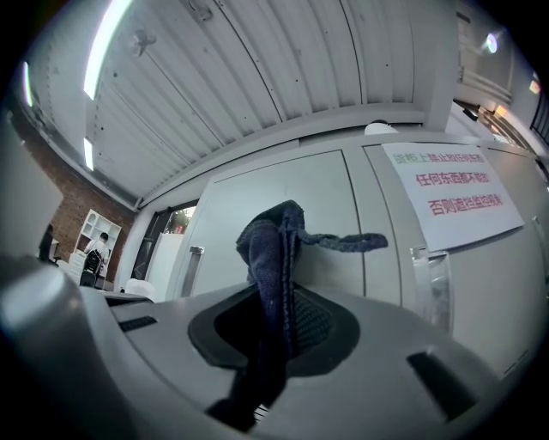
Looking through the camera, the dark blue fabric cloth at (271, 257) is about 88 mm away.
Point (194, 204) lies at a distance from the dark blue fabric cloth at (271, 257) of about 2314 mm.
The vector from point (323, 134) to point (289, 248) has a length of 1180 mm.
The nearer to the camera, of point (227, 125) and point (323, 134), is point (323, 134).
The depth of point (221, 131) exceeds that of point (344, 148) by 1032 mm.
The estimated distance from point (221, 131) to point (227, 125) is 117 mm.
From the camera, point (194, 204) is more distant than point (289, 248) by 1857 mm.
